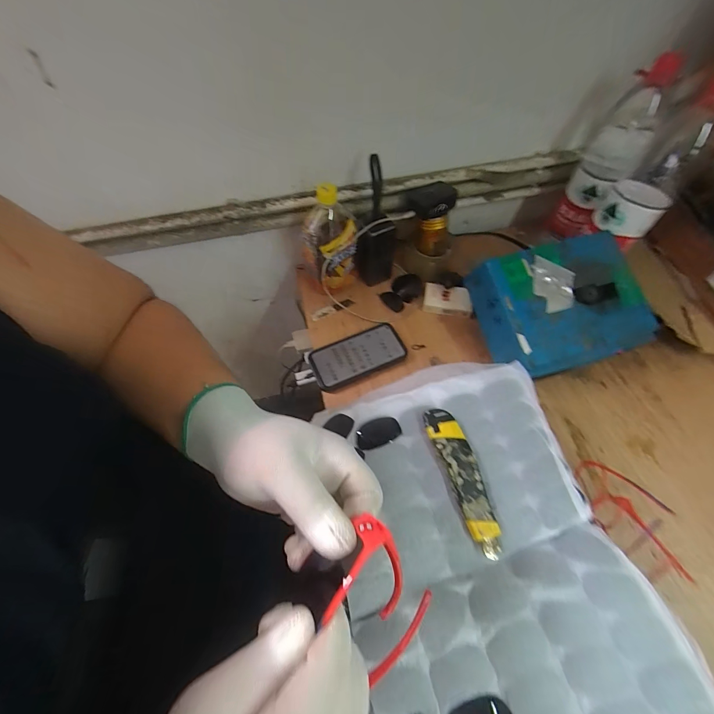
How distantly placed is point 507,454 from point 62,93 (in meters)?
0.69

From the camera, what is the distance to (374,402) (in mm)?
428

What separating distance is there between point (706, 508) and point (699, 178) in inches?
19.73

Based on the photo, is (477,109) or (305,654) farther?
(477,109)

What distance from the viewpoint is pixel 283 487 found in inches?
7.38

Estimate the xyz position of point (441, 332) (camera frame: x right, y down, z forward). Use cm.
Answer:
(15.8, -4.6, 61.5)

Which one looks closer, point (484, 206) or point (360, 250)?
point (360, 250)

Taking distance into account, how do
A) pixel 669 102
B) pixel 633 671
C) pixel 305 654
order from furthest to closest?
pixel 669 102
pixel 633 671
pixel 305 654

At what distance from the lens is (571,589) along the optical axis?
0.32m

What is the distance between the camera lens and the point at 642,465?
49.7cm

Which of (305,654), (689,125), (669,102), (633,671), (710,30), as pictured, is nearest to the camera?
(305,654)

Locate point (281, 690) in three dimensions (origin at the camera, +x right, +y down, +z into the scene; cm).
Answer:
(-3.4, 14.9, 14.8)

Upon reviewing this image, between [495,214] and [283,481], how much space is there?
0.76 m

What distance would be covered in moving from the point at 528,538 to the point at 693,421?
40.1 centimetres

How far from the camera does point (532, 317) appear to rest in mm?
494

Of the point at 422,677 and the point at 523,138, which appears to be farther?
the point at 523,138

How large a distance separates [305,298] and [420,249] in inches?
11.79

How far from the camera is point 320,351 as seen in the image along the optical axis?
57.7 centimetres

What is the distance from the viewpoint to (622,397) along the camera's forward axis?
1.789ft

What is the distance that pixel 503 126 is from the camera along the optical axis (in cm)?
61.4

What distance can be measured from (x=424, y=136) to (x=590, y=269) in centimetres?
38.4

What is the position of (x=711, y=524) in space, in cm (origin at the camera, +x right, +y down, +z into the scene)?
(48.8, 23.0, 45.4)

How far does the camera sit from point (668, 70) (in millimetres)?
472
